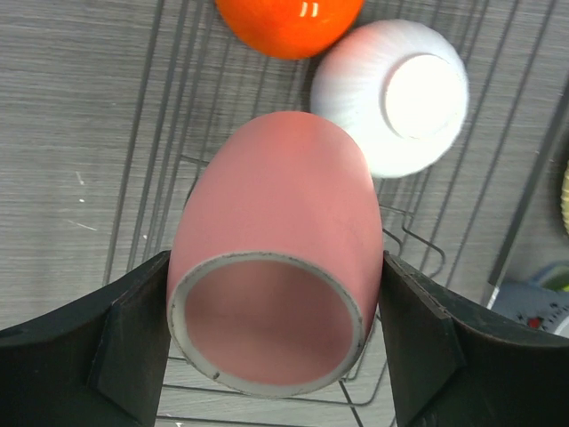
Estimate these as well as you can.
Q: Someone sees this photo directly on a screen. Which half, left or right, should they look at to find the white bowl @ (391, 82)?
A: Right
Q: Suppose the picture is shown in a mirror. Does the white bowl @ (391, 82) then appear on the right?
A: No
